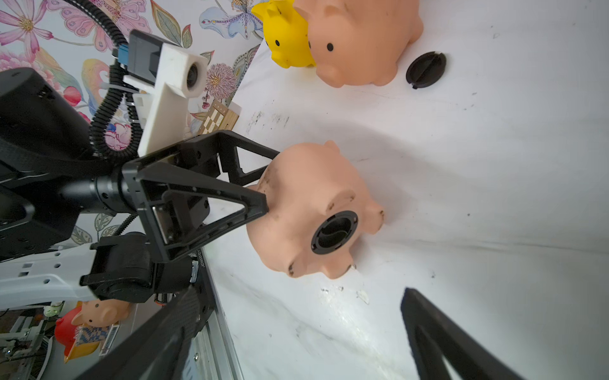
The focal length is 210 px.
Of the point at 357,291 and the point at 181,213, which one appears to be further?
the point at 357,291

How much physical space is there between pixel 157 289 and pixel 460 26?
0.500 m

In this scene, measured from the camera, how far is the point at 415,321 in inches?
3.38

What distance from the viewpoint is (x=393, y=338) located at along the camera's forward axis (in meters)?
0.169

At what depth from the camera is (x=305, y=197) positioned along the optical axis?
14.4cm

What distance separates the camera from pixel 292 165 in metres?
0.161

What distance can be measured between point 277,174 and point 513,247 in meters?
0.166

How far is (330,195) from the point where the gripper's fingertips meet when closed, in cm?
6.2

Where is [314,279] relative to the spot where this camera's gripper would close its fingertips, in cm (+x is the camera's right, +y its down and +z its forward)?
(1.8, 4.9, 13.7)

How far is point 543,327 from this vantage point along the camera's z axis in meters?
0.122

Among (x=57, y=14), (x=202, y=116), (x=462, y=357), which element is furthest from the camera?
(x=202, y=116)

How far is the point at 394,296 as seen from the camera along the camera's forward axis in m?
0.176

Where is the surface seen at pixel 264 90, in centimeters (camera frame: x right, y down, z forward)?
(-6.9, -17.7, 44.2)

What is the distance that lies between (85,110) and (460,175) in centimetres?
66.8

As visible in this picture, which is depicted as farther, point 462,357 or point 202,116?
point 202,116

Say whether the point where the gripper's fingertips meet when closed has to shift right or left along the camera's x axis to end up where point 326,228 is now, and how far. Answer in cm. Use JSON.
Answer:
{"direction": "right", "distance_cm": 2.0}

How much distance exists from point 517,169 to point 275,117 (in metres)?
0.320

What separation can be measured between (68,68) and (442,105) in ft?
2.133

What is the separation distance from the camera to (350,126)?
0.855 feet

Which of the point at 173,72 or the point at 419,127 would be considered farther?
the point at 419,127

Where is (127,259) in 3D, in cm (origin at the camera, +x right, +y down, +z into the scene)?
(-25.0, 10.6, 31.4)

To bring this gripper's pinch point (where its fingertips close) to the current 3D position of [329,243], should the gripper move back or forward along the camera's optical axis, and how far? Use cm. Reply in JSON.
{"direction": "forward", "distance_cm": 6.3}

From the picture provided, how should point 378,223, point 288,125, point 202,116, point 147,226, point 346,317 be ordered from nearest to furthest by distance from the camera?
point 147,226, point 378,223, point 346,317, point 288,125, point 202,116

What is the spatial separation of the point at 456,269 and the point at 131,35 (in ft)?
0.899

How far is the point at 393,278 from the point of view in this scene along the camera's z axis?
0.181m

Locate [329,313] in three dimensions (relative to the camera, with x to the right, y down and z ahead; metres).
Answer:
(0.032, 0.121, 0.210)

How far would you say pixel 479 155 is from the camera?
0.166m
